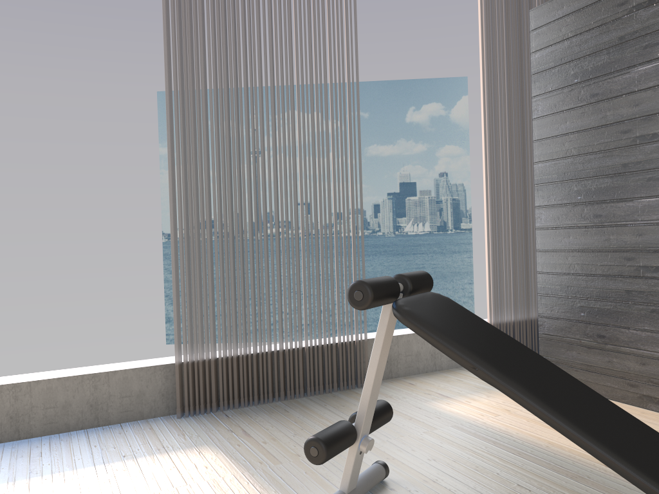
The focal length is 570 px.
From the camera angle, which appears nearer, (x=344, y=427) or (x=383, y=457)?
(x=344, y=427)

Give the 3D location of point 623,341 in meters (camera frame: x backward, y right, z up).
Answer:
(-2.82, 1.45, -0.47)

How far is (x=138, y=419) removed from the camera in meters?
2.81

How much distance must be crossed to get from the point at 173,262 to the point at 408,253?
30.0 meters

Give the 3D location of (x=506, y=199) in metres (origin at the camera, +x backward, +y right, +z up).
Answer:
(-3.81, 1.18, 0.32)

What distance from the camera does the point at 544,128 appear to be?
3.21 meters

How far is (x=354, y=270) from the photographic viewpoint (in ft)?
10.8

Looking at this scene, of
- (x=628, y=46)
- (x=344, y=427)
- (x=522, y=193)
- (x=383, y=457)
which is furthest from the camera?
(x=522, y=193)

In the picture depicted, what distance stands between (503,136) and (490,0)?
0.89 metres

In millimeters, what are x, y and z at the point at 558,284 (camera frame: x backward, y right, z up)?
(-3167, 1269, -209)

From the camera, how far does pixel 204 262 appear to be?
2.88 meters

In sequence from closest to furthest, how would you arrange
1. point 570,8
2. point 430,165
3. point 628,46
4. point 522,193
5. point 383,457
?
point 383,457
point 628,46
point 570,8
point 522,193
point 430,165

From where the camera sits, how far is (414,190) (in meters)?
32.3

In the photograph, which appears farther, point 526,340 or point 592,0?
point 526,340

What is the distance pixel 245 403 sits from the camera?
2.98 metres

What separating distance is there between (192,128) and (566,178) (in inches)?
78.7

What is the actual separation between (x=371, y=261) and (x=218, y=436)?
98.7 ft

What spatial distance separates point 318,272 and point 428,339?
5.66ft

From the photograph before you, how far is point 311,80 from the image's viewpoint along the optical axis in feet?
10.4

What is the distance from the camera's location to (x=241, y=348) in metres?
2.97

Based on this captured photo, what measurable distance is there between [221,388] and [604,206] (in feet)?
7.07

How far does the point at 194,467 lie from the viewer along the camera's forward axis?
2195mm

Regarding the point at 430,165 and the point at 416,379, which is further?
the point at 430,165
